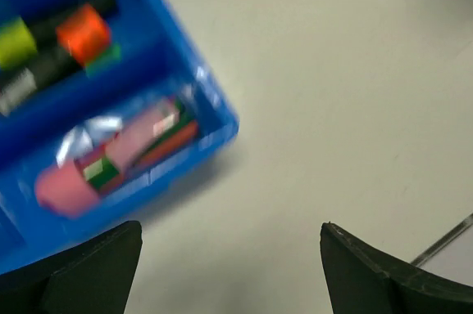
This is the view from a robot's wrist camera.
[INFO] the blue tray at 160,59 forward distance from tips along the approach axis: 16 cm
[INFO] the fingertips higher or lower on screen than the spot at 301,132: lower
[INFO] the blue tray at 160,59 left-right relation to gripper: left
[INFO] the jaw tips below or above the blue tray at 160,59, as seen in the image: below
